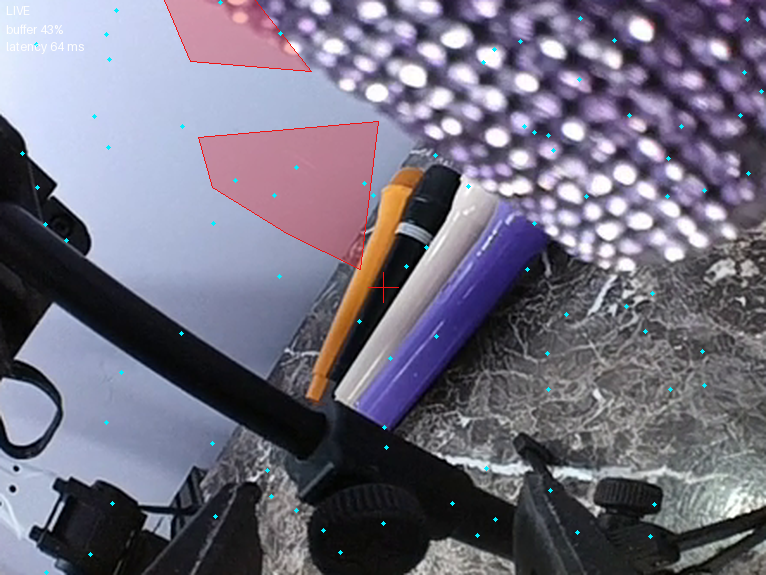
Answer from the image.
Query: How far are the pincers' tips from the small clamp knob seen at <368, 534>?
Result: 0.6 cm
